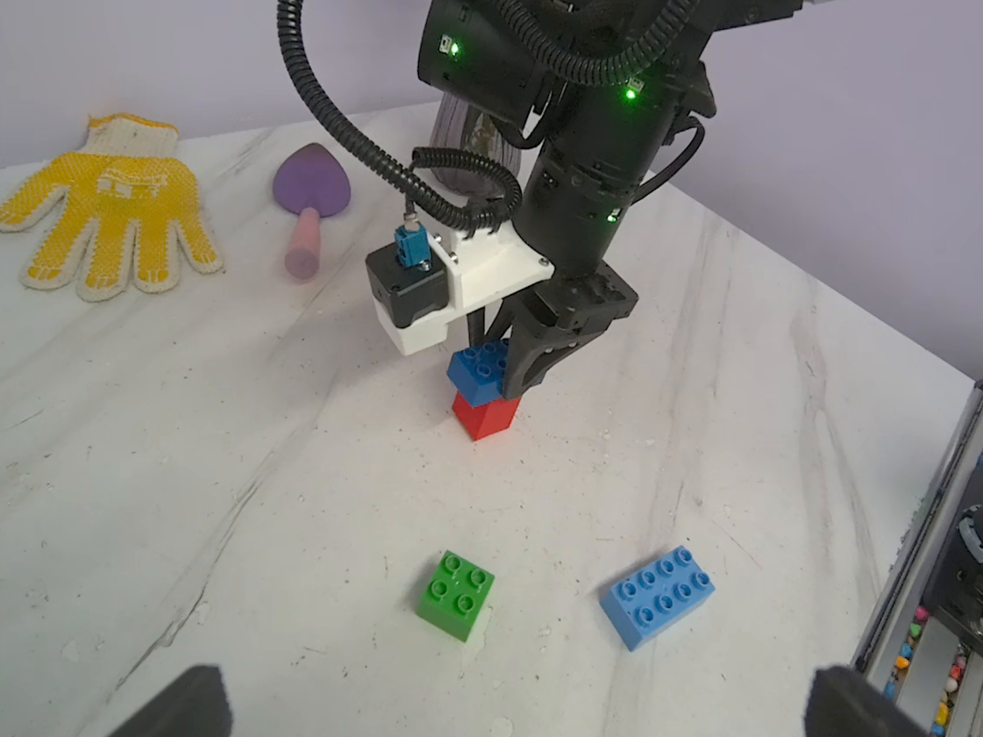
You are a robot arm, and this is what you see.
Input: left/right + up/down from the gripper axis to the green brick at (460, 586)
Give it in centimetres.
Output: left: 3.8cm, then down: 16.4cm
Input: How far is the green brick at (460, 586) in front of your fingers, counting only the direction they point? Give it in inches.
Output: 7.0in
